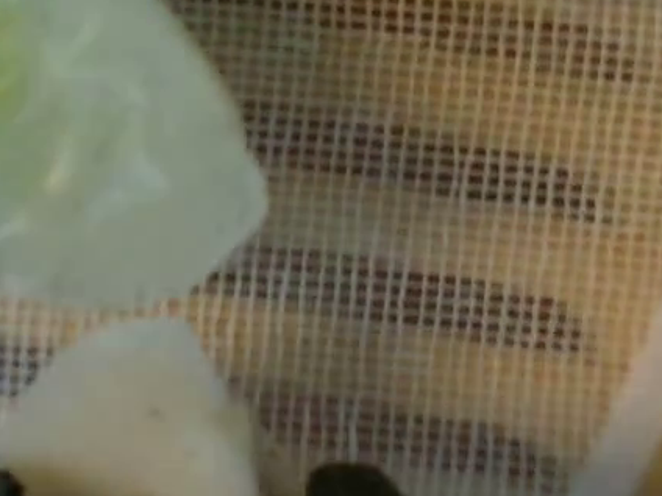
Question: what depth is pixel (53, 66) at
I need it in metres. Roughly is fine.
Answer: 0.12 metres

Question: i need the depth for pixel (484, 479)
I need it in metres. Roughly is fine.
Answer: 0.15 metres

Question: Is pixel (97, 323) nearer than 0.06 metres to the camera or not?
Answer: no

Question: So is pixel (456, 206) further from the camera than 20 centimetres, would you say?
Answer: no

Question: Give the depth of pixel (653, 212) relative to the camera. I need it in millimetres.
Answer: 151 millimetres

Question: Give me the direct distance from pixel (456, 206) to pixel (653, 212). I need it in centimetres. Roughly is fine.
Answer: 2 centimetres

